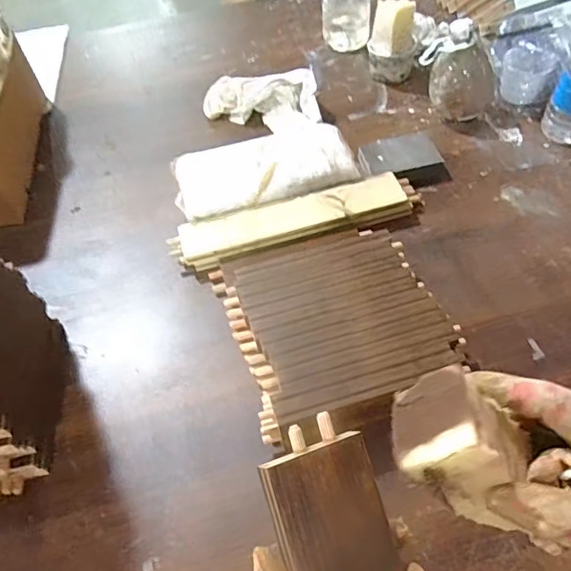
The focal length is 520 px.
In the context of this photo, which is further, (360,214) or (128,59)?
(128,59)

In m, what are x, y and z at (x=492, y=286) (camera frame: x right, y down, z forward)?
(0.239, 0.002, 0.594)

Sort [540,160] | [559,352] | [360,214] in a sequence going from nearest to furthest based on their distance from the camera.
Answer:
1. [559,352]
2. [360,214]
3. [540,160]

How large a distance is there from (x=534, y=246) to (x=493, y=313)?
0.367ft

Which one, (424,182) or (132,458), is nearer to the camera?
(132,458)

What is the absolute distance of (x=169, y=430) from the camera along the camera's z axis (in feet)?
1.72

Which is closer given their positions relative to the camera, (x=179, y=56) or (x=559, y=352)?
(x=559, y=352)

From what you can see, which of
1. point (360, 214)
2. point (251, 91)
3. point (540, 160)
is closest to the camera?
point (360, 214)

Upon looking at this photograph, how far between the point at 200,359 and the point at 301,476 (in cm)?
29.5

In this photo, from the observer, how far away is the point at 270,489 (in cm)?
28.9

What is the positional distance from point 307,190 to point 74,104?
465 mm

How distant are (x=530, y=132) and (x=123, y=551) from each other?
0.72 meters

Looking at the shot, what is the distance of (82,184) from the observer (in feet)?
2.44

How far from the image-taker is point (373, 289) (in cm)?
53.0

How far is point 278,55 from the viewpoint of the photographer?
35.17 inches

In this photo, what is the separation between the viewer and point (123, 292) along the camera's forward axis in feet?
2.05

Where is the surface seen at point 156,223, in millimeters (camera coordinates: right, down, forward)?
(-173, -83, 689)

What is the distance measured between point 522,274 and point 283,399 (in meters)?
0.33

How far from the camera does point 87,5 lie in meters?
2.43

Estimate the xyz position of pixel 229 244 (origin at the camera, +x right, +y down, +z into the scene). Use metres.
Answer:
(-0.068, -0.049, 0.626)

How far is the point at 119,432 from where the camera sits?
1.727ft

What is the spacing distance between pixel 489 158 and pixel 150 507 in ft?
1.99

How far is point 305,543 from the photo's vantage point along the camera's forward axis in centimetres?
28.6
